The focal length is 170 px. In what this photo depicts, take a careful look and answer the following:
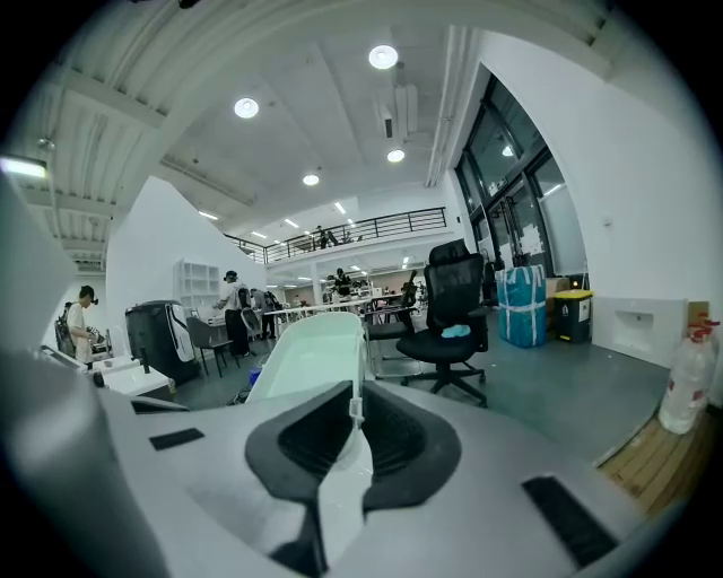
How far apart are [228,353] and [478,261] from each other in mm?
3853

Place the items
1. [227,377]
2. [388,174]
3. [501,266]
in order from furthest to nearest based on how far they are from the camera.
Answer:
[388,174], [501,266], [227,377]

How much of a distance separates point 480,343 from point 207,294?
13.773ft

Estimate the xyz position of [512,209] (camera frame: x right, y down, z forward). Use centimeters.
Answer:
(292.0, -167.7, 245.2)

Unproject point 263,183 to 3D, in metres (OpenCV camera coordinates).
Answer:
(-3.402, -3.926, 4.842)

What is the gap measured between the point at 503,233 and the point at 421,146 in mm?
3490

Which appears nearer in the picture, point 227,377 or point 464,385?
point 464,385

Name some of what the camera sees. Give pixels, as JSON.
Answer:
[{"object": "container", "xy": [311, 361]}]

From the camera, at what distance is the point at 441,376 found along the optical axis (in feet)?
3.50

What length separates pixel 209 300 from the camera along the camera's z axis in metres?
2.75

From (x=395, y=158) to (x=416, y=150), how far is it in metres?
0.82

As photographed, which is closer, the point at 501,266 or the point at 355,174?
the point at 501,266

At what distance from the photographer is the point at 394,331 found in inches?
57.65

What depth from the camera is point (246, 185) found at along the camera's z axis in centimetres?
467.5

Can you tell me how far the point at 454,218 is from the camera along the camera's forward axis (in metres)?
4.57

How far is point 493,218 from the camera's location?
321.6 centimetres

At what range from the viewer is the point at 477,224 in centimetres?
397.1

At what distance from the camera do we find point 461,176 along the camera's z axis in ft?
13.07
